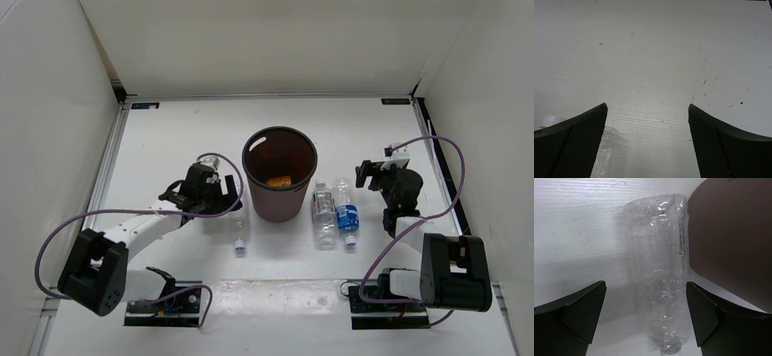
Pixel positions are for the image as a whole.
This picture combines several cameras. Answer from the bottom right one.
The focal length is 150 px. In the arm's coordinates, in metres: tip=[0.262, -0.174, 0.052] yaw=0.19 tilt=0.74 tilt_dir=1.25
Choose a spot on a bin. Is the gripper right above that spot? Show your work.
Bin: pixel (731, 240)
Going straight down, the gripper lands at: (632, 273)
Gap right in the image ≈ 0.070 m
Gap up in the image ≈ 0.046 m
Image right, in the arm's axes = (cos(yaw), sin(yaw)) = (cos(0.19), sin(0.19)) = (0.982, 0.189)
Image up, in the arm's axes = (-sin(yaw), cos(yaw)) = (-0.189, 0.982)
Move = gap right × image right + gap up × image up = 0.070 × (0.982, 0.189) + 0.046 × (-0.189, 0.982) = (0.060, 0.058) m
Target = tip + move = (0.262, -0.174) + (0.060, 0.058) = (0.322, -0.116) m
Distance to move = √(0.060² + 0.058²) = 0.083 m
Lined up (within 0.02 m)? 0.083 ≥ 0.02, so no
